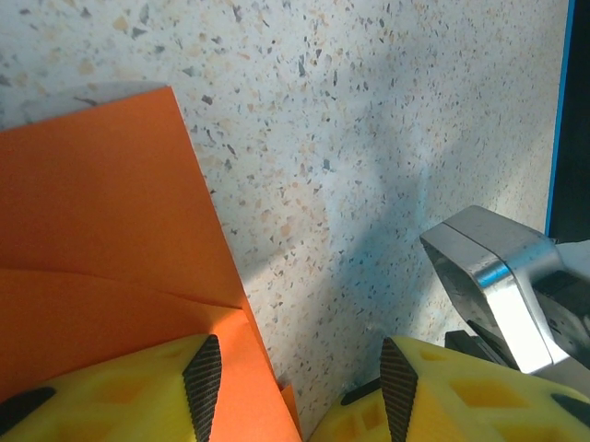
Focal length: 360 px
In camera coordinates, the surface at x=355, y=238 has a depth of 5.6 in.
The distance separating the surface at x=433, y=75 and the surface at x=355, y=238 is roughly 3.6 in.
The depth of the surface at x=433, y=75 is 6.6 in.
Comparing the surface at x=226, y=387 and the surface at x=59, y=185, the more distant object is the surface at x=226, y=387.
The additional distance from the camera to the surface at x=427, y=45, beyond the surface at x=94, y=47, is 3.6 in.
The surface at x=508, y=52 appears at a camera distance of 9.5 in.
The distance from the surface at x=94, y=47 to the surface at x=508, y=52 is 10.5 in.
